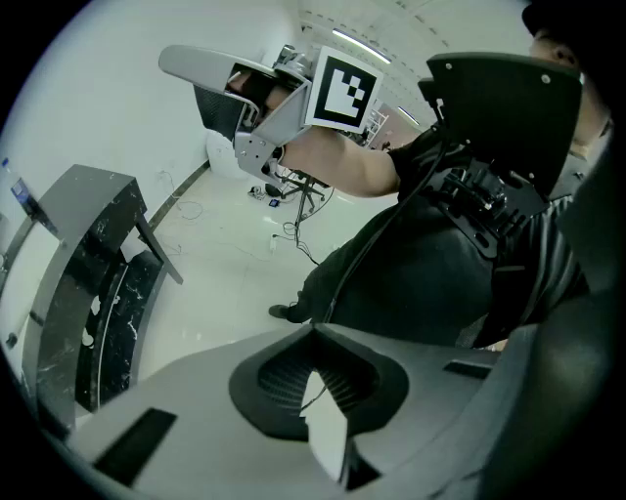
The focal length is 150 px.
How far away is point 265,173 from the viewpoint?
0.154m

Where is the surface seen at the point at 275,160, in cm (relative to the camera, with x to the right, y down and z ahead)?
(-4.5, -10.2, 15.3)

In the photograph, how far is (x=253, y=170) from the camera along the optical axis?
14.4 cm

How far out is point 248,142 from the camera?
0.120 meters

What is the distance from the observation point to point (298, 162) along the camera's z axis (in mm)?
169

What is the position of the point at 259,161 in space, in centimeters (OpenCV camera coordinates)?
(-5.8, -9.2, 13.8)

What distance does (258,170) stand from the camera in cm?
14.5

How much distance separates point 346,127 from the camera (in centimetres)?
11.0

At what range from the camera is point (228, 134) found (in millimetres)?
128

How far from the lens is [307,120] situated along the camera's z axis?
9.5 cm

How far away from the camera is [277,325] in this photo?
4.026 feet

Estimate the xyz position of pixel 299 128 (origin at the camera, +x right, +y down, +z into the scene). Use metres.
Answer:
(-0.012, -0.102, 0.104)
